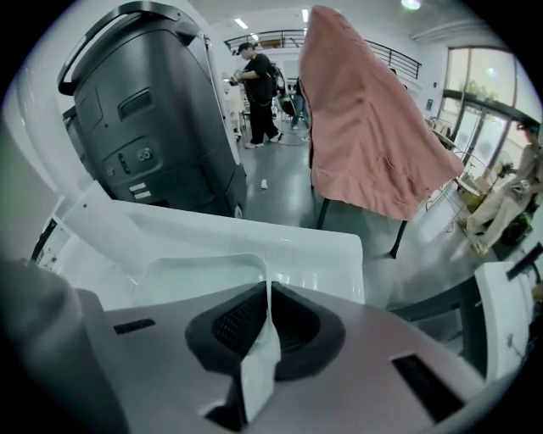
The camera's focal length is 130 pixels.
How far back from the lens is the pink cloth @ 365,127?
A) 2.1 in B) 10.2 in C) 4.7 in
B)
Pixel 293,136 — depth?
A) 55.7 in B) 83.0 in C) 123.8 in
B)
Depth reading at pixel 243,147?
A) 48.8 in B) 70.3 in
B)
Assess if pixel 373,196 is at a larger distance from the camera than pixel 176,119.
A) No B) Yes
B)
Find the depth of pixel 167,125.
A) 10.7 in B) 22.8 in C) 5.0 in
A)
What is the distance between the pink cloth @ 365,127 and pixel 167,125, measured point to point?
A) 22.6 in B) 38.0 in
A)
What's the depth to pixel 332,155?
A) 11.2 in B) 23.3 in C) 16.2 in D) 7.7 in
C)
